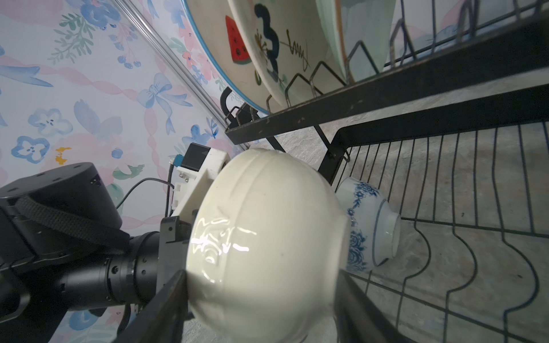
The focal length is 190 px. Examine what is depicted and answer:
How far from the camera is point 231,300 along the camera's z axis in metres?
0.080

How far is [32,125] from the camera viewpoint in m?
0.465

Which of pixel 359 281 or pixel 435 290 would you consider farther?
pixel 359 281

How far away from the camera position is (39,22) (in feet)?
1.625

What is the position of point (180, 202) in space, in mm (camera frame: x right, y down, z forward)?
(-80, 29, 195)

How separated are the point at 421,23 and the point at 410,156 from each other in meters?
0.244

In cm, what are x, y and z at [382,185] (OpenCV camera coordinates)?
(21.4, 2.3, 33.3)

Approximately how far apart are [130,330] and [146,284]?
0.388ft

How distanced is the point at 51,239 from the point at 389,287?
1.122ft

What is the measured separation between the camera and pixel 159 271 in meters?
0.140

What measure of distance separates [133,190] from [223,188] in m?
0.635

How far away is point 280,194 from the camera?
3.49 inches

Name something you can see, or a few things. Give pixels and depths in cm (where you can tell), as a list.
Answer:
- cream bowl [267,213]: 8.4 cm
- watermelon plate [236,41]
- blue-and-white bowl [368,226]: 20.2 cm

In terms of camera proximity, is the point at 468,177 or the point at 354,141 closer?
the point at 468,177

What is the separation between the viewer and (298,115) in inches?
5.42

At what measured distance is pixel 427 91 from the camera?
0.087 m

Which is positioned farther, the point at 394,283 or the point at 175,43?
the point at 175,43

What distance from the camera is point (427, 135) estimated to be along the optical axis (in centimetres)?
31.1
